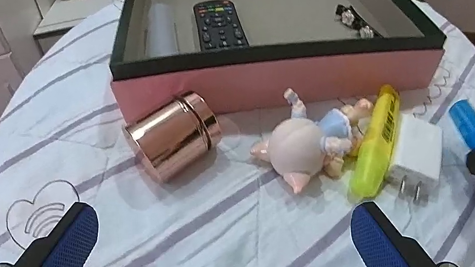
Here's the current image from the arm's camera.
- Should the rose-gold tin seen at [174, 137] go down or up in the frame in order to reach the black remote control seen at [219, 23]?
- up
- To place the pale cylinder seen at [162, 31] at the horizontal centre of the image, should we move it left or right?
- right
- Does the rose-gold tin seen at [174, 137] have a width smaller than 10 cm? Reply YES or NO.
- YES
- Imagine someone sliding the small pig figurine seen at [305, 145] over to the pale cylinder seen at [162, 31]. Right or left, in the image?
- left
- Horizontally in the image, is the pink storage box seen at [275, 81] on the left or the right of the rose-gold tin seen at [174, 137]?
- right
- Which way, closer to the camera or farther from it, must the black remote control seen at [219, 23] be carried to arrive at the rose-gold tin seen at [174, 137]?
- closer
- Which way must the small pig figurine seen at [305, 145] move to reach the black remote control seen at [219, 23], left or right?
- left
